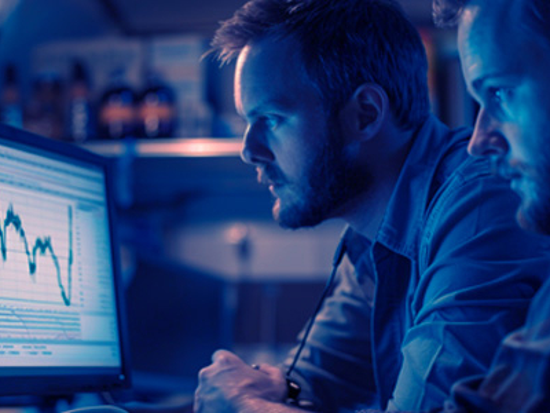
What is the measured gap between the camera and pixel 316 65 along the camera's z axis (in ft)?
3.55

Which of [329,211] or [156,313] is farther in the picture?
[156,313]

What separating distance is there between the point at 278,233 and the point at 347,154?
1.53m

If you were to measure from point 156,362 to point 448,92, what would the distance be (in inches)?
46.8

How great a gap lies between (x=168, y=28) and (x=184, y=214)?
1.97 feet

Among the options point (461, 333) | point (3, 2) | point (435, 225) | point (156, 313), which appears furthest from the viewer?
point (3, 2)

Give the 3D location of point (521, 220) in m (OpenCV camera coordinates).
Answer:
(0.19, 0.01, 0.63)

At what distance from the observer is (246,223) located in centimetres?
265

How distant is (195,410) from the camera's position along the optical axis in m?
0.92

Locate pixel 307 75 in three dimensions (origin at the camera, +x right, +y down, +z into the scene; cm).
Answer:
(4, -18, 108)

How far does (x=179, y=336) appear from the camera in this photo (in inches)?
69.0

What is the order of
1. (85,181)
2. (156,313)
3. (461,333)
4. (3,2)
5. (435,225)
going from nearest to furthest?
(461,333) → (435,225) → (85,181) → (156,313) → (3,2)

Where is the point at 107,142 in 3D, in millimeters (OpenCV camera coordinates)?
(-477, -183, 2306)

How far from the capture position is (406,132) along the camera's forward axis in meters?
1.12

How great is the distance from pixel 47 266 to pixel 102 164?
180mm

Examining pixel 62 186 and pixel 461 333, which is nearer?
pixel 461 333

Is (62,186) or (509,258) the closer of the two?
(509,258)

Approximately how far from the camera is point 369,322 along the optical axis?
3.90 feet

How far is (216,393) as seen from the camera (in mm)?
889

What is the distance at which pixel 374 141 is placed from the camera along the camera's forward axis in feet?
3.62

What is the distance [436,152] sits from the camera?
3.43 ft

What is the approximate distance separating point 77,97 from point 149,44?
26cm

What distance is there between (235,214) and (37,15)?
87 cm
